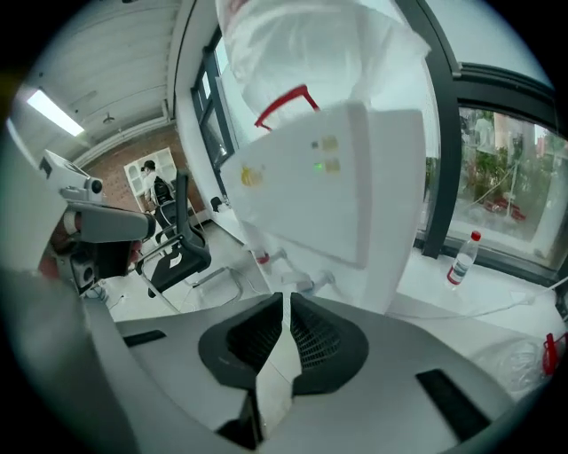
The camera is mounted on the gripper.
the spot at pixel (211,299) distance to camera:
1.0 m
the spot at pixel (182,151)–the spot at pixel (224,121) distance:
2.0 m
the spot at pixel (212,235) depth (from camera):
2.2 m
the spot at pixel (201,131)–the spot at pixel (217,217) distance:
1.5 m
the spot at pixel (182,151) z distance from camera:
2.2 m
spatial distance the spot at pixel (211,299) to the spot at pixel (273,115):
1.3 m
